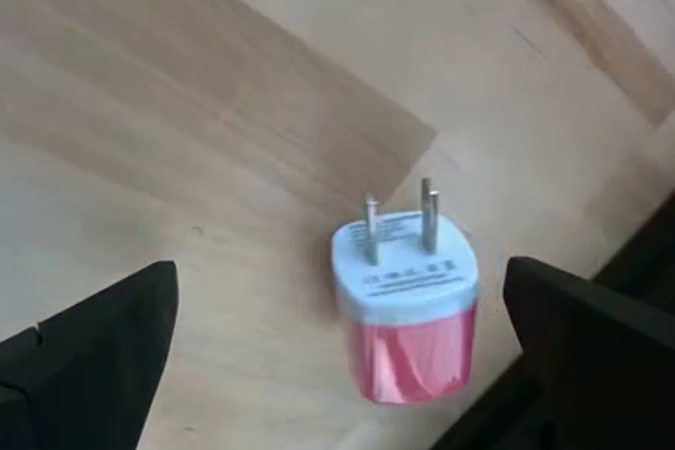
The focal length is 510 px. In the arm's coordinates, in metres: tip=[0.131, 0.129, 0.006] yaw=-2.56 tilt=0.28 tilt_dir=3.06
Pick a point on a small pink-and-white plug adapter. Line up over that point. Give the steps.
Small pink-and-white plug adapter: pixel (401, 253)
Spot straight below the gripper: (356, 287)
Error right in the image ≈ 0.012 m
Error up in the image ≈ 0.003 m
Image right, in the arm's axes = (cos(yaw), sin(yaw)) = (cos(-2.56), sin(-2.56)) = (-0.836, -0.549)
Image up, in the arm's axes = (-sin(yaw), cos(yaw)) = (0.549, -0.836)
Move = error right · image right + error up · image up = 0.012 · (-0.836, -0.549) + 0.003 · (0.549, -0.836) = (-0.008, -0.009) m
Target = tip + move = (0.131, 0.129) + (-0.008, -0.009) = (0.123, 0.120) m
Length of the move = √((-0.008)² + (-0.009)²) = 0.012 m
Already lined up (within 0.02 m)? 0.012 < 0.02, so yes
